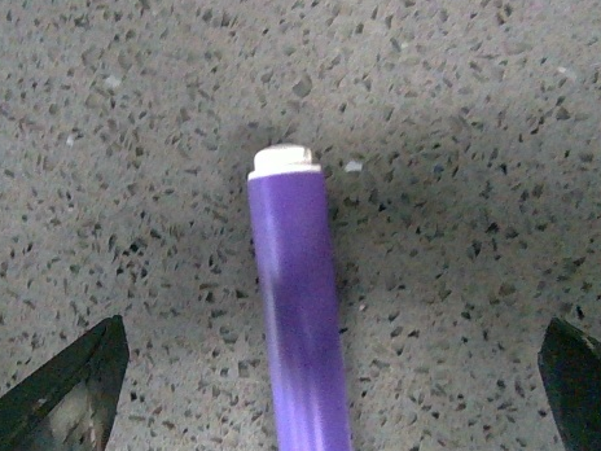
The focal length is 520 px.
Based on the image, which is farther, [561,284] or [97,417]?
[561,284]

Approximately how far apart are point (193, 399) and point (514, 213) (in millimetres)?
82

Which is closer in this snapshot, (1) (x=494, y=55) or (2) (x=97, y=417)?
(2) (x=97, y=417)

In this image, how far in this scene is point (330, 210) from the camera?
0.374ft

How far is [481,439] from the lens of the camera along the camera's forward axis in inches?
4.36

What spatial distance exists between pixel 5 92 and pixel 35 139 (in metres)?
0.013

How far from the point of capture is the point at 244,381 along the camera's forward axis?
115 mm

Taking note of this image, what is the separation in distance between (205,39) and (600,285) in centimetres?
10.0

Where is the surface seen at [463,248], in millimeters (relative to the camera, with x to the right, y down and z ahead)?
(35, 5, 111)

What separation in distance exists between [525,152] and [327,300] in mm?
52

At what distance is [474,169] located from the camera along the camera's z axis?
0.111 metres

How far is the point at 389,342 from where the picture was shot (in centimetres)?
11.3

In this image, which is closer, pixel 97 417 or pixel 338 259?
pixel 97 417

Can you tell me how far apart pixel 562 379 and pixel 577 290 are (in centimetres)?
1.9

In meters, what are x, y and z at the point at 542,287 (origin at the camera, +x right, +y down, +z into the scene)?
(0.051, 0.013, 0.110)

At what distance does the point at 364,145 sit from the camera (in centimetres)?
11.2

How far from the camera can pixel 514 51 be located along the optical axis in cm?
11.0

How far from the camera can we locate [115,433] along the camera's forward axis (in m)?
0.118

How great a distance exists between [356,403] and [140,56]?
0.300 ft

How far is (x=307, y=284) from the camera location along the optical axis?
10.6 cm

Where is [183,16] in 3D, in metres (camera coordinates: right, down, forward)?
(-0.026, -0.047, 0.114)
